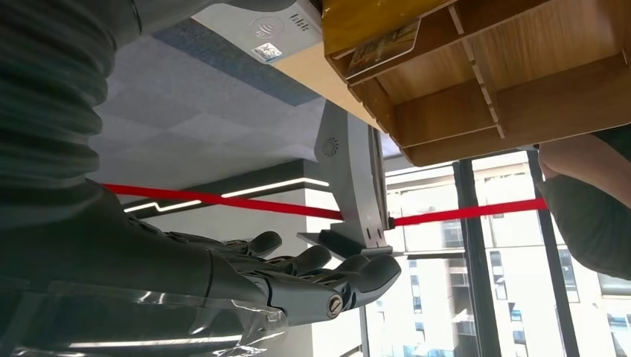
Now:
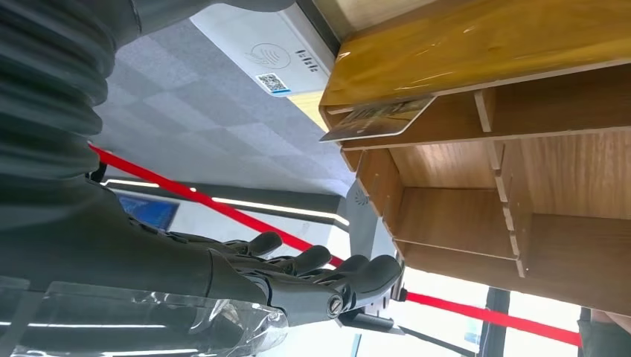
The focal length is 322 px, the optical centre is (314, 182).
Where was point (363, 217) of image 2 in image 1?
[337, 166]
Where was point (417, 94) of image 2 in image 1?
[406, 20]
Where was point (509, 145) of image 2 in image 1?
[474, 41]
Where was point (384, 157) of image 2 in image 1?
[375, 85]
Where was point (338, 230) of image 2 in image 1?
[312, 191]
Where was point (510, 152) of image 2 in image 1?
[476, 46]
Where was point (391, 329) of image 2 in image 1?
[391, 254]
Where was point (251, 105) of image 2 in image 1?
[189, 98]
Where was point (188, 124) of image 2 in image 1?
[129, 138]
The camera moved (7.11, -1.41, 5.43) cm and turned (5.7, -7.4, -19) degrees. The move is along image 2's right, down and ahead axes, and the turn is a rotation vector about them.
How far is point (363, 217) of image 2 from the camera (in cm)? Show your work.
Same point in image 1: (337, 166)
Lens distortion: small
Corrected for the turn = (337, 166) rotated by (-5.7, 7.4, 19) degrees = (377, 213)
Disparity in x = 377 − 363 = 14 px
Pixels from centre = 377 − 314 = 63 px
Depth = (focal length × move right − pixels from centre × move ahead) ÷ disparity = (322 × 7.11 − 63 × 5.43) ÷ 14 = (2289.42 − 342.09) ÷ 14 = 1947.33 ÷ 14 = 139.1 cm
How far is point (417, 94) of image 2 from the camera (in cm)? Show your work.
Same point in image 1: (406, 20)
Lens distortion: small
Corrected for the turn = (406, 20) rotated by (-5.7, 7.4, 19) degrees = (492, 96)
Disparity in x = 492 − 417 = 75 px
Pixels from centre = 492 − 314 = 178 px
Depth = (focal length × move right − pixels from centre × move ahead) ÷ disparity = (322 × 7.11 − 178 × 5.43) ÷ 75 = (2289.42 − 966.54) ÷ 75 = 1322.88 ÷ 75 = 17.6 cm
